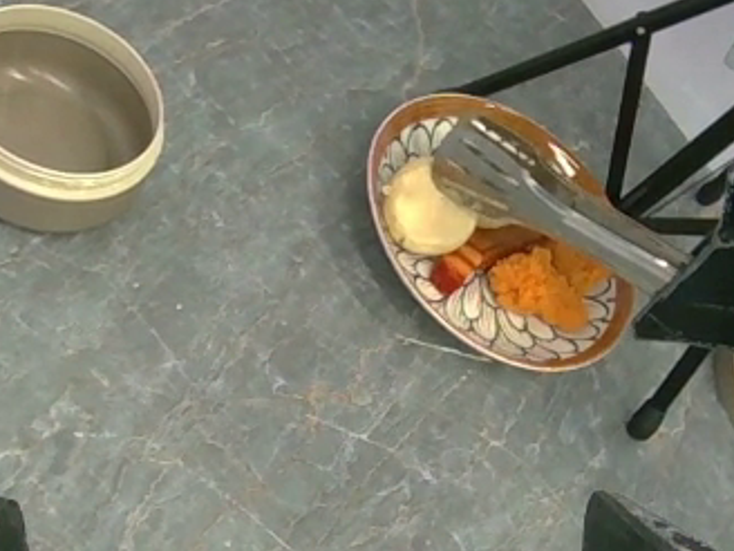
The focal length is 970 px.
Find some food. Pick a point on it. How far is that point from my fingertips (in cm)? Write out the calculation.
Where the fingertips would meet: pixel (300, 518), depth: about 14.9 cm
Food: pixel (426, 220), depth: about 58.4 cm
Forward = object depth - fingertip depth = 58.4 - 14.9 = 43.5 cm
Right of the fingertips: about 7.0 cm
Down from the fingertips: about -12.5 cm
Straight-line distance = sqrt(forward^2 + right^2 + down^2) = sqrt(43.5^2 + 7.0^2 + (-12.5)^2) = 45.8 cm
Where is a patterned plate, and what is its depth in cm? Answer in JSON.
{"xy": [497, 332], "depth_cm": 61.6}
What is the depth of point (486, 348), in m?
0.594
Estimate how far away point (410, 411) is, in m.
0.574
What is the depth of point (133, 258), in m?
0.533
